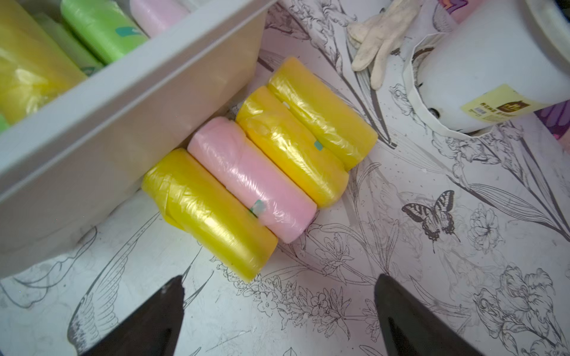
Looking at the wrist feed, should the fingers be moved up or down to point at the pink roll seen at 220,146? Answer in JSON.
Answer:
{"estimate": "up"}
What direction, left or right, puts the gripper in line with the yellow roll seen at 196,204? Answer in JSON.
Answer:
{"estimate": "left"}
How far is the topmost green roll seen at 98,20 displaced sideways from the gripper fingers? Measure in millimetres. Answer in JSON. Use signs: + is left.
Answer:
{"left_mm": 170}
Say whether I should move up or down, in my camera's view, to point at the topmost green roll seen at 98,20. Answer in JSON.
Answer:
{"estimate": "up"}
Could you tell me how far to the left or right the pink roll seen at 220,146 is from the fingers? Measure in millimetres. Answer in JSON. Use signs: + is left.
Answer:
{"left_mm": 57}
